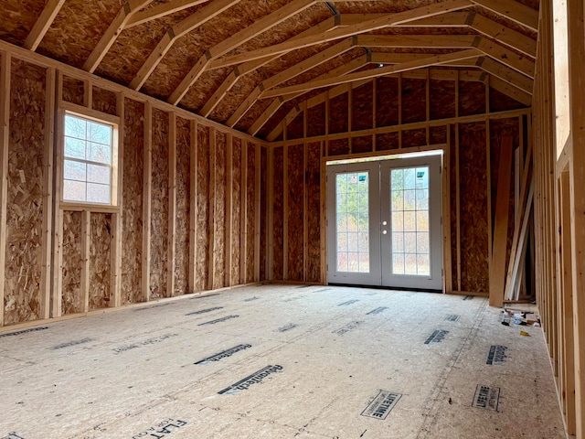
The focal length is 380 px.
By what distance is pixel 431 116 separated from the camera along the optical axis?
7133 mm

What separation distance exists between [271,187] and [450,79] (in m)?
4.16

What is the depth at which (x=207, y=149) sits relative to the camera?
23.6 ft

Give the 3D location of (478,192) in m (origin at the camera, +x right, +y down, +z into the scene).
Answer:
(3.23, -0.47, 6.66)

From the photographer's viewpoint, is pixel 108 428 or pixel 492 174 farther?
pixel 492 174

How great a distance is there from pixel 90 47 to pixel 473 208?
20.9 ft

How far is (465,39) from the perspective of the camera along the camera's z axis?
213 inches

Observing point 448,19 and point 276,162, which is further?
point 276,162

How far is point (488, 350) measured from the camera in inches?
132

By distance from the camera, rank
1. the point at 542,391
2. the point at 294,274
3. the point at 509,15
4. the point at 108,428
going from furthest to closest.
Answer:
the point at 294,274
the point at 509,15
the point at 542,391
the point at 108,428

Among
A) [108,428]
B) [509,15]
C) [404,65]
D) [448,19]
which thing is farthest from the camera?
[404,65]

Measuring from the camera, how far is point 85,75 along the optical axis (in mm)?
5129

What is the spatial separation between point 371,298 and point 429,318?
1.60 meters

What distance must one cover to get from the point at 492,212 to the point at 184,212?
5275mm

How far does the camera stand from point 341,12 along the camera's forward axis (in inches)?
213

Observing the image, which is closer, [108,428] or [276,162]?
[108,428]

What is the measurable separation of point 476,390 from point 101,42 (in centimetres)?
556

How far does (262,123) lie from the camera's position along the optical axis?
820 cm

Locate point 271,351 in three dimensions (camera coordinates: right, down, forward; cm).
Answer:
(-18, 115, 334)

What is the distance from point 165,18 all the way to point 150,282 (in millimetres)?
3820

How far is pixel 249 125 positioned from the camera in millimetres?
8211

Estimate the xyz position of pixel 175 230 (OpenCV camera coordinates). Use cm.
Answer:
(-197, 18, 649)

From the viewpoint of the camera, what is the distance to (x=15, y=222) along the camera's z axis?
441 centimetres
